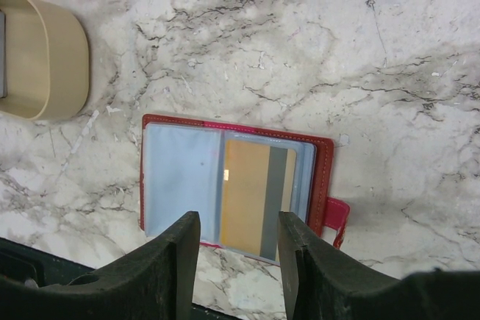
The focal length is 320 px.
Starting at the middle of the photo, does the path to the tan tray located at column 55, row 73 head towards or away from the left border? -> towards
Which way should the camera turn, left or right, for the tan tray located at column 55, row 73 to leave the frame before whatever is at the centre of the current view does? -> right
